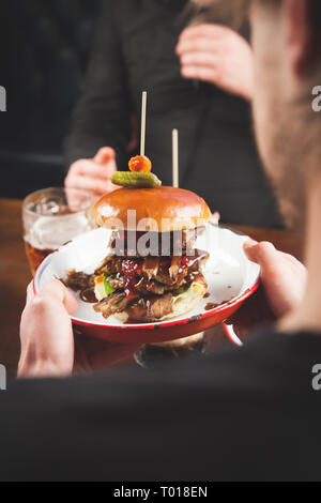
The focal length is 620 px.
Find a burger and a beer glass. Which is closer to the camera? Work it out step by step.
Burger: pixel (148, 255), depth ≈ 65.4 cm
Beer glass: pixel (54, 220), depth ≈ 72.4 cm
Comparison: 65.4 < 72.4
Answer: burger
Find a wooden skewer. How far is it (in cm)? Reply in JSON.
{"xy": [143, 123], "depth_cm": 51.5}
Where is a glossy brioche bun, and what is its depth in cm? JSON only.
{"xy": [152, 210], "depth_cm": 58.0}
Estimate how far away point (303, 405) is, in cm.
34.0
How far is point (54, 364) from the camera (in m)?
0.525
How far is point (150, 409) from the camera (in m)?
0.341
